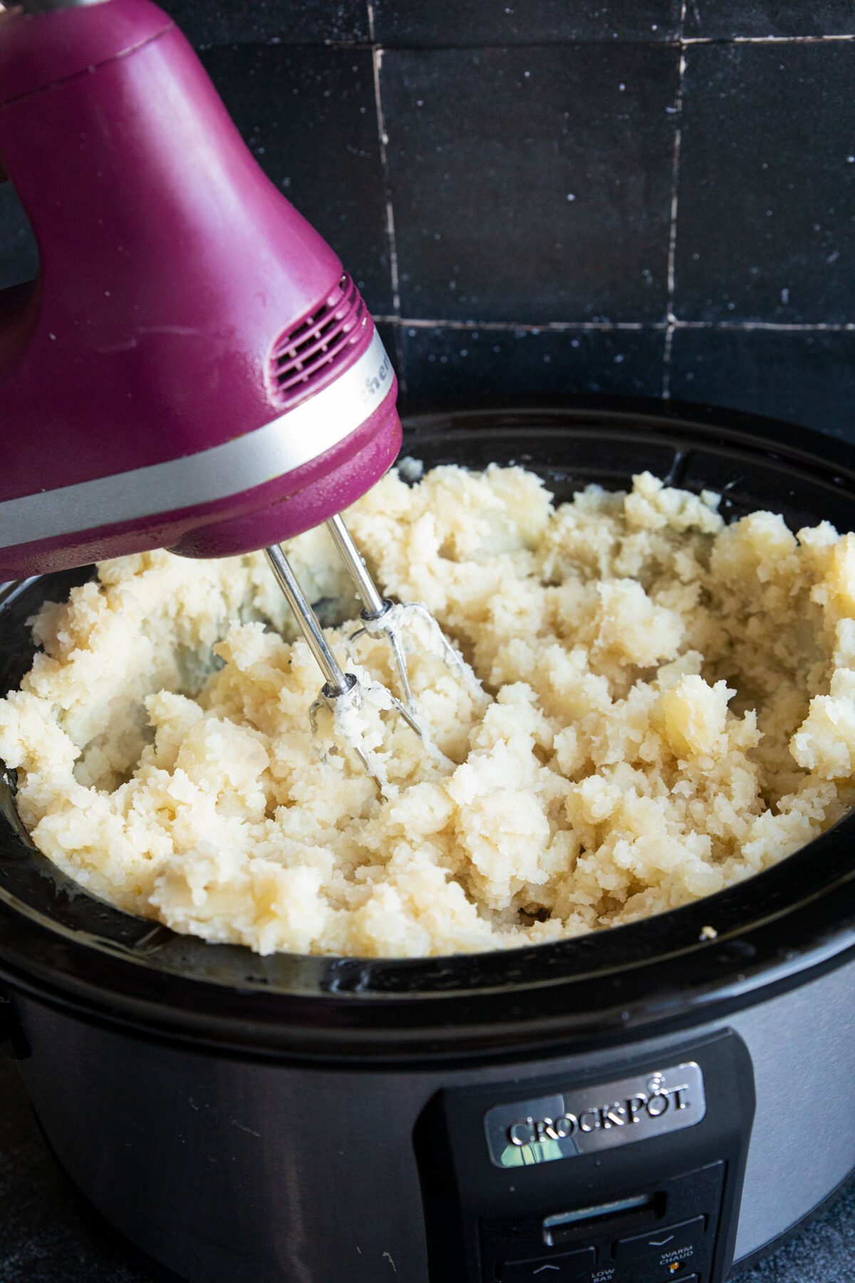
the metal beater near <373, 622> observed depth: 0.616m
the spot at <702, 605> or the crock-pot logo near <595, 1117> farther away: the spot at <702, 605>
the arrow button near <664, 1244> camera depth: 0.546m
